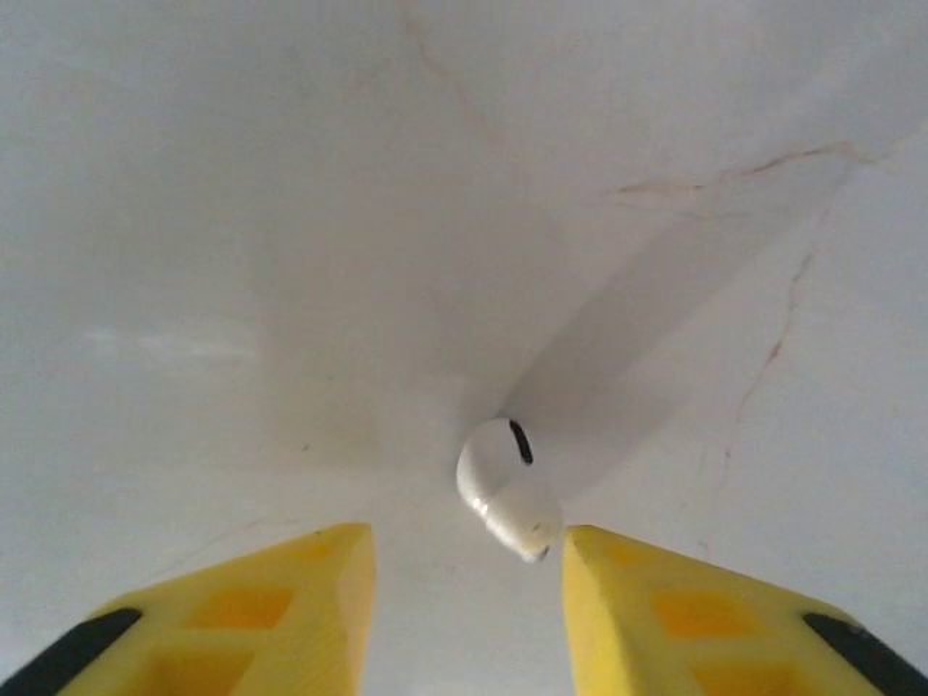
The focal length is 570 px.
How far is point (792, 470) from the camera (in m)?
0.116
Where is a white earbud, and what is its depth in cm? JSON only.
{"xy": [500, 486], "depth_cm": 10.1}
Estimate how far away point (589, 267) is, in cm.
9.2
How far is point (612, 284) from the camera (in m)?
0.093
